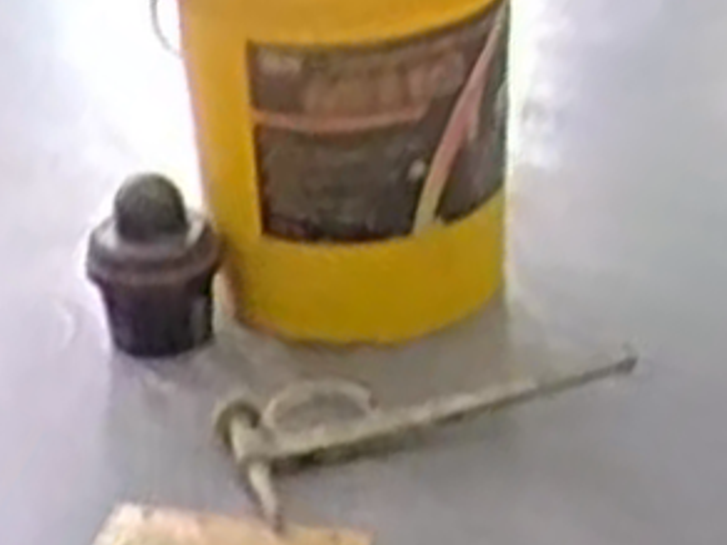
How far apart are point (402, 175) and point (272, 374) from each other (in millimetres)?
204

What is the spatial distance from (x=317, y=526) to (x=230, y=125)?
381 mm

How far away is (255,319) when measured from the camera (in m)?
1.674

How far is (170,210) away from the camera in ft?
5.228

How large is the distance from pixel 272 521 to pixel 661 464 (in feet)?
0.937

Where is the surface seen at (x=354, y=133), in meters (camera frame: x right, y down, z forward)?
(-0.007, -0.113, 1.615)

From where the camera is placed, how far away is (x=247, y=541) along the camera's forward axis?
1.401 metres

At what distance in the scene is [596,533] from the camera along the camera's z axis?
1378 millimetres

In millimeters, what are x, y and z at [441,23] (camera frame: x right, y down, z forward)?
(60, -193, 1546)

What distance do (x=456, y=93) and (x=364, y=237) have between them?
0.143 meters

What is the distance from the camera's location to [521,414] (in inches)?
58.38

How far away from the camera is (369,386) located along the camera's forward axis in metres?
1.542

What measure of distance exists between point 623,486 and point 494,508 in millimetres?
101

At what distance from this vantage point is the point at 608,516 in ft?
4.580

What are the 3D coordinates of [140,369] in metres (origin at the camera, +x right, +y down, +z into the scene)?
(-0.184, 0.080, 1.620)

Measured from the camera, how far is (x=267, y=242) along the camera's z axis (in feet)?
5.410

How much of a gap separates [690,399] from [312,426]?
0.292m

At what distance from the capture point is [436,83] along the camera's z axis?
1.608 m
